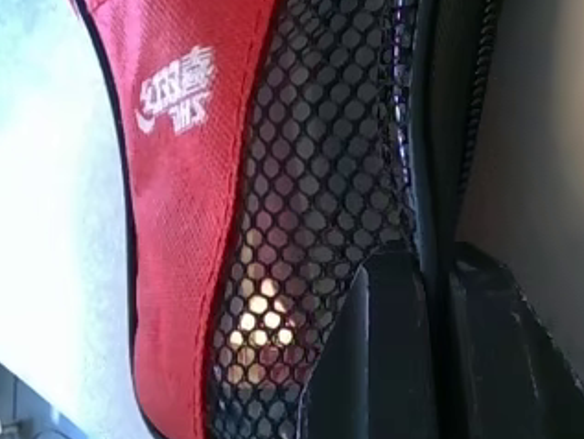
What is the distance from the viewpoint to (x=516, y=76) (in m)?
0.132

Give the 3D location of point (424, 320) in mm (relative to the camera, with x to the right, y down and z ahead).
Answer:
(18, 13, 96)

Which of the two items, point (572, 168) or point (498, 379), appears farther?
point (572, 168)

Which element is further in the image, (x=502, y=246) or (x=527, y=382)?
(x=502, y=246)

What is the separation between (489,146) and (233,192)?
0.050 meters

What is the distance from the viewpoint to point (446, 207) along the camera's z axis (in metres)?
0.112

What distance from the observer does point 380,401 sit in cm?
8.3

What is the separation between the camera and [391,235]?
0.121 meters

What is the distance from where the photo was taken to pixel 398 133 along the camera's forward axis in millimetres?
117

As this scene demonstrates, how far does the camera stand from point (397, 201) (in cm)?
12.0

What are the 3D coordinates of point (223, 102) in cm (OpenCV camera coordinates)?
(-1.3, -2.3, 14.7)

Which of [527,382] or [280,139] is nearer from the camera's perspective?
[527,382]

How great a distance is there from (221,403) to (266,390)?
13mm

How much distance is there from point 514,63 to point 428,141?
0.107 ft

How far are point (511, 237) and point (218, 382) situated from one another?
6.4 centimetres

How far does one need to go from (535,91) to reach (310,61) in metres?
0.041

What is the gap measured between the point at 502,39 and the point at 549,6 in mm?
10

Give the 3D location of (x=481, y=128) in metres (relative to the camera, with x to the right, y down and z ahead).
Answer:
(0.037, -0.018, 0.138)

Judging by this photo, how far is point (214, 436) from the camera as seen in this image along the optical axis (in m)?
0.149

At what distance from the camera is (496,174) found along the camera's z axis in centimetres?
13.5

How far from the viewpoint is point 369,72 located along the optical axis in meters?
0.125
